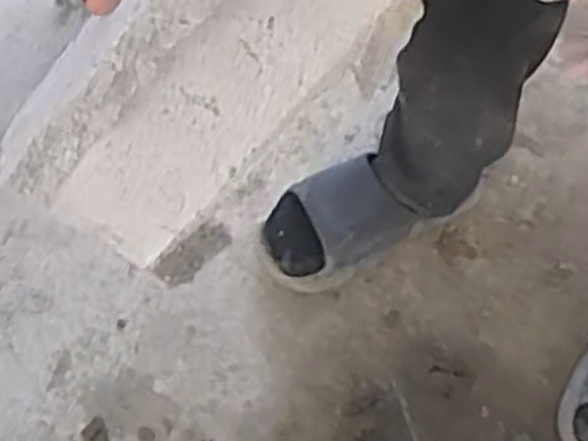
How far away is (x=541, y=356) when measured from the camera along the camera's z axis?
0.84 m

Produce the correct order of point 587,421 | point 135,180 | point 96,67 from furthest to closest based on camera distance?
point 587,421 → point 135,180 → point 96,67

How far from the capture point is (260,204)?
43.9 cm

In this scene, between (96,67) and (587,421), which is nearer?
(96,67)

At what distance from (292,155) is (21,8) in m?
0.68

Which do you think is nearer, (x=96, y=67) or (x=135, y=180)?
(x=96, y=67)

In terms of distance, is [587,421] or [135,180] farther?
[587,421]

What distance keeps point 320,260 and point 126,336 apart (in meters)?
0.20

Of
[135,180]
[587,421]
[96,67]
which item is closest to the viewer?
[96,67]

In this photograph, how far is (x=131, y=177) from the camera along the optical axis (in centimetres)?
42.7

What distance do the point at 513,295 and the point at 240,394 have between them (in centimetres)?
28.8

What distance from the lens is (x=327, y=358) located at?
0.82m

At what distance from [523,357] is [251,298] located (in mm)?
263

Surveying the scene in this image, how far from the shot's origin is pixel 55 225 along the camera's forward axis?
0.86 metres

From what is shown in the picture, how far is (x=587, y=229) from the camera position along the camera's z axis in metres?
0.90

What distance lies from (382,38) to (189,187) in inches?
4.77

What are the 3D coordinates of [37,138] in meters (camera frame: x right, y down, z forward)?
(-0.126, -0.041, 0.398)

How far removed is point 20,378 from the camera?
2.565 ft

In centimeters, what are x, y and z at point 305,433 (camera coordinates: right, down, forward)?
(0.9, 19.8, 78.1)

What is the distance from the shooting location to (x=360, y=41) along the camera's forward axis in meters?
0.42

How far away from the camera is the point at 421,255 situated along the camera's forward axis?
87.8 centimetres

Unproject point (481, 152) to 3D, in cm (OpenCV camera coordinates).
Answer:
(15.9, -5.8, 76.7)

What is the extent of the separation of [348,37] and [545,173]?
55.8 centimetres
